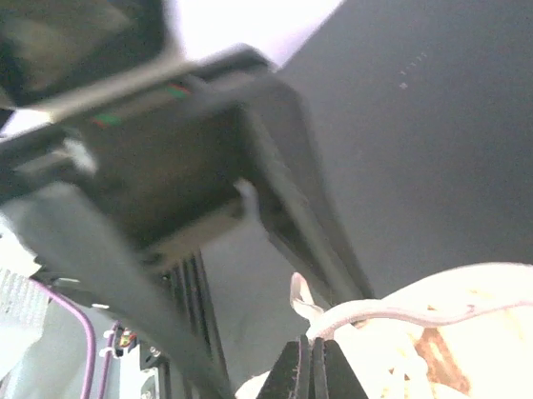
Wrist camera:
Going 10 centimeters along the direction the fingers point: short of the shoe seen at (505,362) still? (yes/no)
no
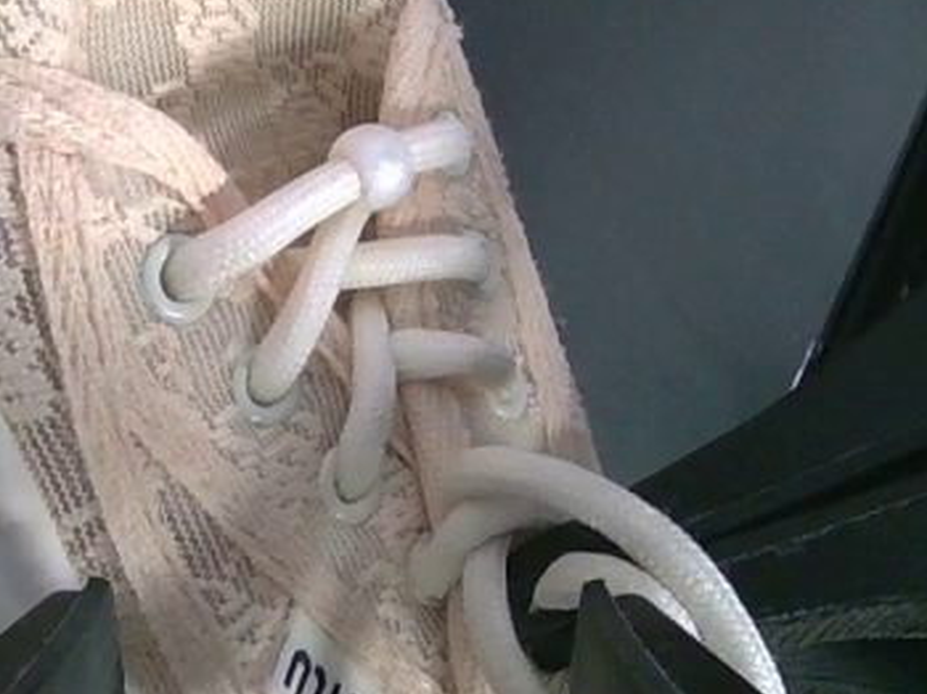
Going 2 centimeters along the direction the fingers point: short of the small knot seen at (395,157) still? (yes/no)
yes
